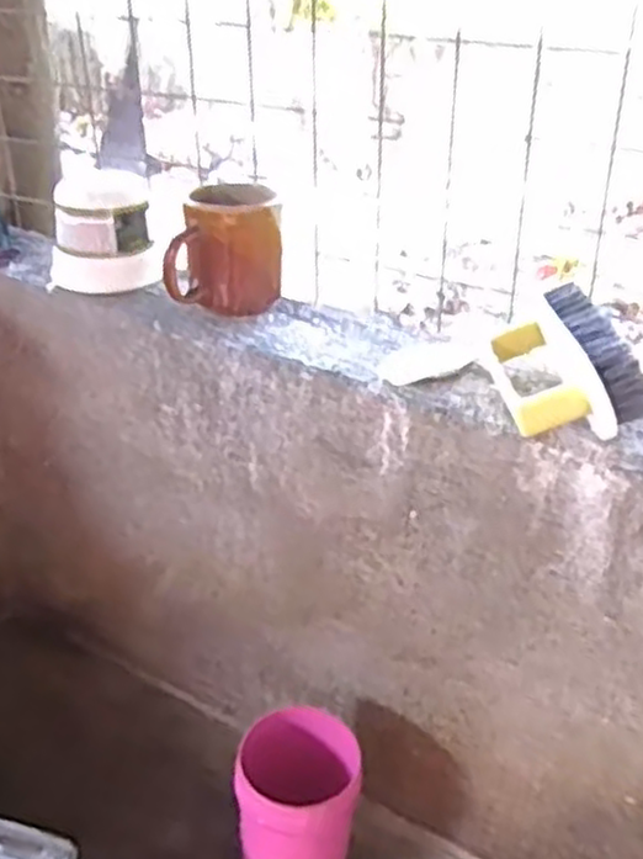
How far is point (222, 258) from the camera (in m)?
0.628
